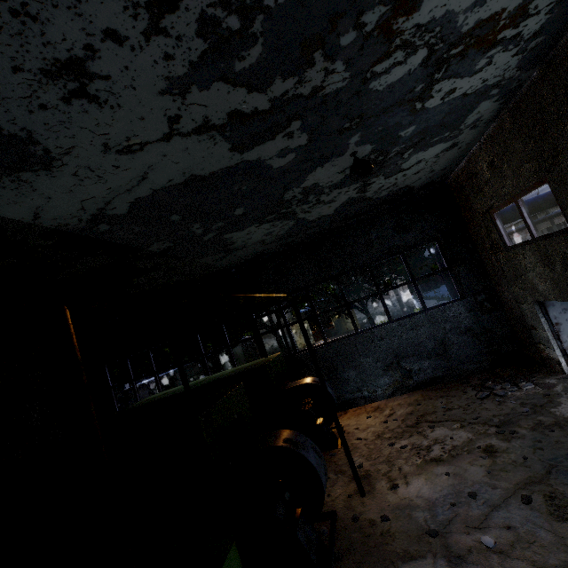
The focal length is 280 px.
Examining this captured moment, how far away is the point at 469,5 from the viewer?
347 cm

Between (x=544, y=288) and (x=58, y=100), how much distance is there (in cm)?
1047

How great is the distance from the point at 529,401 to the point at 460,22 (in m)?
8.42

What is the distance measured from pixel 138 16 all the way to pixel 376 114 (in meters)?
3.92

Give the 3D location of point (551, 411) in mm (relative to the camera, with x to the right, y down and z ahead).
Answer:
(6246, 2973, 6629)

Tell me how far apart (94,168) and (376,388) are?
10.8 meters

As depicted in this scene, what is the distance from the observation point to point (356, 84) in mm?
4105

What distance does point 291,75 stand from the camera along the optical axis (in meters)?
3.56

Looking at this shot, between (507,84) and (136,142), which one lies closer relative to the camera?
(136,142)

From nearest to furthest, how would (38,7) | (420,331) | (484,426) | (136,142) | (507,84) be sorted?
1. (38,7)
2. (136,142)
3. (507,84)
4. (484,426)
5. (420,331)

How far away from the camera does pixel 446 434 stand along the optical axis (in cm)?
719

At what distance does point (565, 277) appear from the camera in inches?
261

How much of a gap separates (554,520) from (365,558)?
2867 mm

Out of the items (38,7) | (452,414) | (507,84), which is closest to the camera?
(38,7)

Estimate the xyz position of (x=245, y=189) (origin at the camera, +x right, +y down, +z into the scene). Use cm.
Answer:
(-81, -198, 594)

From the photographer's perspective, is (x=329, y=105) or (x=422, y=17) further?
(x=329, y=105)

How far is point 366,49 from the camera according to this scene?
11.7 ft

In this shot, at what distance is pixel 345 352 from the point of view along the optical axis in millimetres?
11141

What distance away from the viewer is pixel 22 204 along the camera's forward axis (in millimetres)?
4105

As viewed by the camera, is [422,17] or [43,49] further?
[422,17]

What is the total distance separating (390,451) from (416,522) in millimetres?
2400

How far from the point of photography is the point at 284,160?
538 centimetres

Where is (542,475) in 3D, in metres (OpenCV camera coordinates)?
(4.56, 3.37, 5.00)
